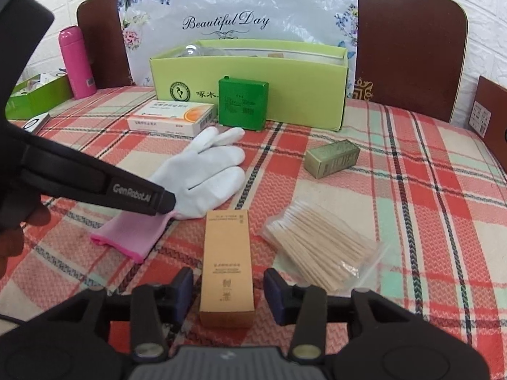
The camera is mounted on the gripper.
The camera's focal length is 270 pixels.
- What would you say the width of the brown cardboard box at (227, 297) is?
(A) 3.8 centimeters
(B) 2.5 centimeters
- B
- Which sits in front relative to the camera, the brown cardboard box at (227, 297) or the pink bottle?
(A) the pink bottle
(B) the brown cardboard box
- B
